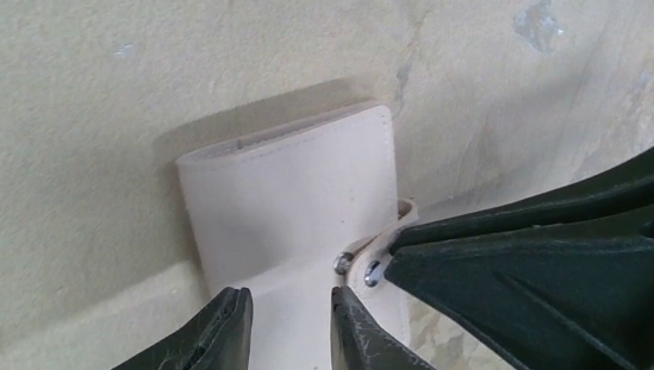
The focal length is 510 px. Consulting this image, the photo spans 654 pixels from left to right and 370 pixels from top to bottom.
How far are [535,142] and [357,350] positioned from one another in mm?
199

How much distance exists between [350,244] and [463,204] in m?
0.082

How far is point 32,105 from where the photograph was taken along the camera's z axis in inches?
5.02

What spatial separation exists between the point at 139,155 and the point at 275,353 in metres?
0.080

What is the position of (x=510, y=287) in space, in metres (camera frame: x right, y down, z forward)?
(0.058, 0.032, 0.160)

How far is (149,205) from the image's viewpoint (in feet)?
0.497

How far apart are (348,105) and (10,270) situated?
0.118 m

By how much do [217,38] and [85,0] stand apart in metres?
0.036

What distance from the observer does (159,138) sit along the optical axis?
14.8 cm

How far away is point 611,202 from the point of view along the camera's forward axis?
0.163 metres

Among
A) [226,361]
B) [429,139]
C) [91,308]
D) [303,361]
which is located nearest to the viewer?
[226,361]

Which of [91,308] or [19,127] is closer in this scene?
[19,127]

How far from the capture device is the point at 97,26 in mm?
132

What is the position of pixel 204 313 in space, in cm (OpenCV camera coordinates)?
(-2.8, 2.9, 11.5)

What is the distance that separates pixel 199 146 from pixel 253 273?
0.042m

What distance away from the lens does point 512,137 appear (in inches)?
9.69

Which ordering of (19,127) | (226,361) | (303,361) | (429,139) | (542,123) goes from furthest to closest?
(542,123) → (429,139) → (303,361) → (19,127) → (226,361)

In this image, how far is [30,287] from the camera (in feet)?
0.451

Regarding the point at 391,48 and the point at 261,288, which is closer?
the point at 261,288

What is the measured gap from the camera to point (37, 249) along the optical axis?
13.6 centimetres

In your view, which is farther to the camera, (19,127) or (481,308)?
(481,308)

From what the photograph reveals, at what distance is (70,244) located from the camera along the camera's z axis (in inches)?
5.55

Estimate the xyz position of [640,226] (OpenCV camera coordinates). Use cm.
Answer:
(8.6, 1.2, 14.2)
